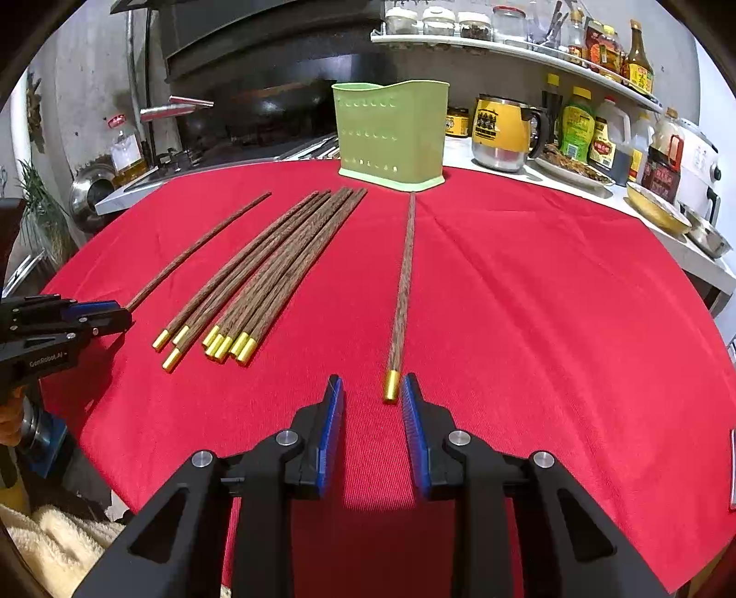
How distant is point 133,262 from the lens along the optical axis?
24.0 cm

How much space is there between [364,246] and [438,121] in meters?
0.195

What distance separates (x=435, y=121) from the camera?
0.266 m

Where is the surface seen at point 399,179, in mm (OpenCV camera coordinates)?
(33, -158, 306)

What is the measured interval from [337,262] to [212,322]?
0.101 metres

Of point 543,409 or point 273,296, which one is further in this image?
point 273,296

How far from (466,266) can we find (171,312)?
0.742ft

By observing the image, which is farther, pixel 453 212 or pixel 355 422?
pixel 453 212

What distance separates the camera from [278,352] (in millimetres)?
151

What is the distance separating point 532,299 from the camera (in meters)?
0.174

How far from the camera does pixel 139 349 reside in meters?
0.151

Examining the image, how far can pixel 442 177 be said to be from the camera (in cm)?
33.2

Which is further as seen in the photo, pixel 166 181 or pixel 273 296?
pixel 166 181

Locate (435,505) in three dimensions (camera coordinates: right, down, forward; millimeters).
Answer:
(26, 76, 92)

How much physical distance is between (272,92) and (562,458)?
28.01 inches

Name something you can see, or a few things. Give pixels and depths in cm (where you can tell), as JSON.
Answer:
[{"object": "yellow kettle", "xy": [499, 131], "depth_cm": 34.7}, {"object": "cream towel", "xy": [55, 543]}]

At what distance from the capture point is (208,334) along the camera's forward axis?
0.160 m

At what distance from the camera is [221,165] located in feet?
1.637
